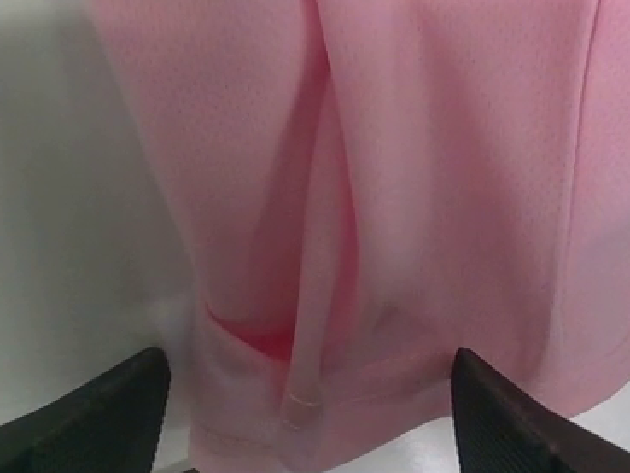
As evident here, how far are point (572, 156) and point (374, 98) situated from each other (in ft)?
0.124

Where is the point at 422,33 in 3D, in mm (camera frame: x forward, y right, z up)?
(109, 17, 32)

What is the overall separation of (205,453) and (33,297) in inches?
2.05

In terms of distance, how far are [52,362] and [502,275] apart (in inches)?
3.64

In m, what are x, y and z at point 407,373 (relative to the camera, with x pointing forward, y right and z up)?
(0.140, 0.020, -0.029)

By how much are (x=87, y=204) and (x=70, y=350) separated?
0.115 ft

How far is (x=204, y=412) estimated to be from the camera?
143 millimetres

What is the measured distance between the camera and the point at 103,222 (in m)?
0.122

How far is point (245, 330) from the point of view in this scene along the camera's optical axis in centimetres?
12.8

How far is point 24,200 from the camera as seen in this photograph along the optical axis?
0.374ft

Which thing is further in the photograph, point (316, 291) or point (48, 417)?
point (316, 291)

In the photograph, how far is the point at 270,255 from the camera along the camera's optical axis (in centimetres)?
12.3

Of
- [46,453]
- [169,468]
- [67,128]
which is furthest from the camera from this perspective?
[169,468]

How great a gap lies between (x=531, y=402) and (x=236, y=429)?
0.210 feet

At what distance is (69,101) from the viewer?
107mm

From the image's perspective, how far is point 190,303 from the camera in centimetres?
14.0

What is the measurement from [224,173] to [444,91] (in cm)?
3.9

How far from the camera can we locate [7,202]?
0.370 ft

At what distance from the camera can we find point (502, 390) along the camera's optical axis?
0.113 meters

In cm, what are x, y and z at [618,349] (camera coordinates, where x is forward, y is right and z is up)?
(15.3, 7.1, -2.6)

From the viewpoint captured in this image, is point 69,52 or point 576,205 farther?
point 576,205

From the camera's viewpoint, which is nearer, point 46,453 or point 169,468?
point 46,453

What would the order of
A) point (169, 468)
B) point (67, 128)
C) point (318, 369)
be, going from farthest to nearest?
point (169, 468) → point (318, 369) → point (67, 128)
